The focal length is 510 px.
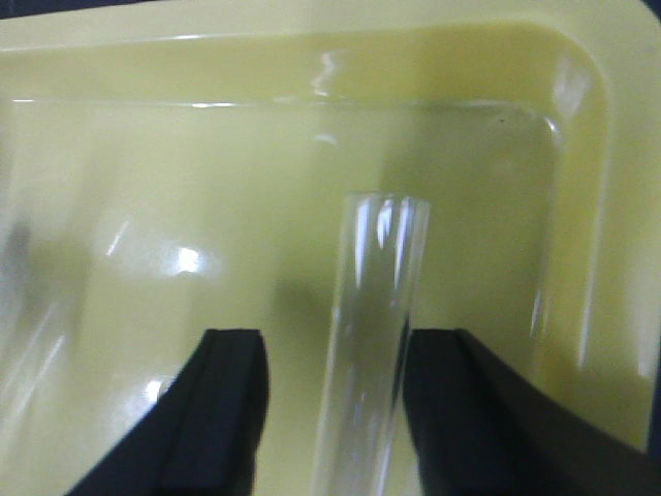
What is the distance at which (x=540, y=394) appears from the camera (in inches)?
3.25

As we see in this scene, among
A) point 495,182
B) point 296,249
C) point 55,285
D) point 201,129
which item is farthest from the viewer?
point 55,285

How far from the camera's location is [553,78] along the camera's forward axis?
12.5 cm

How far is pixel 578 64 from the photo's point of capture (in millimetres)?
114

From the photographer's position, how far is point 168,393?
0.287 ft

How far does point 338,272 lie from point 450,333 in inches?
2.26

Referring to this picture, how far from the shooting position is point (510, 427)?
0.08 metres

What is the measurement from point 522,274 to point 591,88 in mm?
50

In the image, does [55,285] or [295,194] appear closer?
[295,194]

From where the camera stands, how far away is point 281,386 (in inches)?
6.55

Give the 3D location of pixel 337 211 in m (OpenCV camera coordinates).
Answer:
(0.002, -0.006, 0.163)

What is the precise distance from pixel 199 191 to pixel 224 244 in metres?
0.02

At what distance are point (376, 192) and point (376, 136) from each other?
0.02 metres

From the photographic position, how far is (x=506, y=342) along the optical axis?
13.7 centimetres

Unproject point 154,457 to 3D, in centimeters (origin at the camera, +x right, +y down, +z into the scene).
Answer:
(-2.4, 3.1, 7.1)

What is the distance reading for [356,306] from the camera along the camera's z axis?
5.52 inches

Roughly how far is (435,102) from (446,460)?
0.11 m

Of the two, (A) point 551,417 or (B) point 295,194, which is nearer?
(A) point 551,417

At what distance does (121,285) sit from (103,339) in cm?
2.3

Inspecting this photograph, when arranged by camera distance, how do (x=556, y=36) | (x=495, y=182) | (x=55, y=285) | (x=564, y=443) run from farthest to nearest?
(x=55, y=285) → (x=495, y=182) → (x=556, y=36) → (x=564, y=443)

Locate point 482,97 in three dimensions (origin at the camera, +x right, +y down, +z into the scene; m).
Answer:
(0.042, -0.037, 0.143)

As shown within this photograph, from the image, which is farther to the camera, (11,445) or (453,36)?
(11,445)

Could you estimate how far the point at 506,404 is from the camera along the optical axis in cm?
7.9
